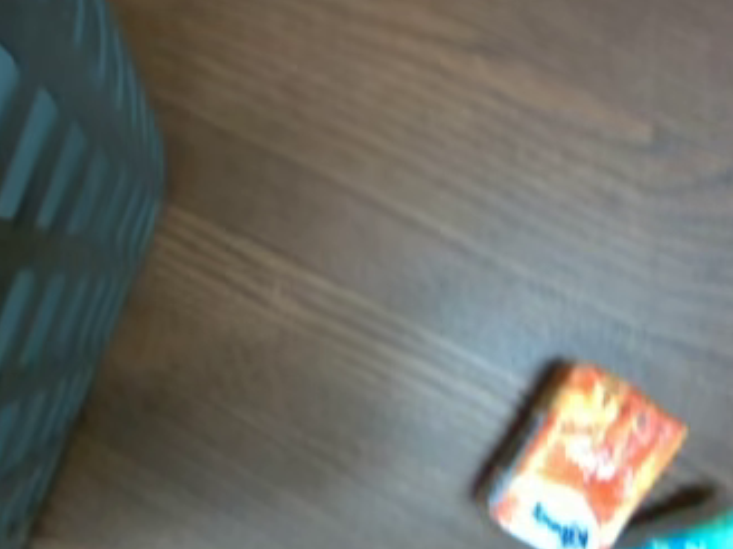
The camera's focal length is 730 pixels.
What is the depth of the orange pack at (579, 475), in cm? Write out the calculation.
True size ≈ 7.6 cm
Opposite edges: (536, 547), (633, 389)
Size in the image = √((633 − 536)² + (547 − 389)²) = 185 px
Depth = focal length × true size / size in the image = 730 × 7.6 / 185 = 30.0 cm
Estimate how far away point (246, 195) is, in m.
0.32
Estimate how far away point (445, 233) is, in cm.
32.0
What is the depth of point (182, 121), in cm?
32.2
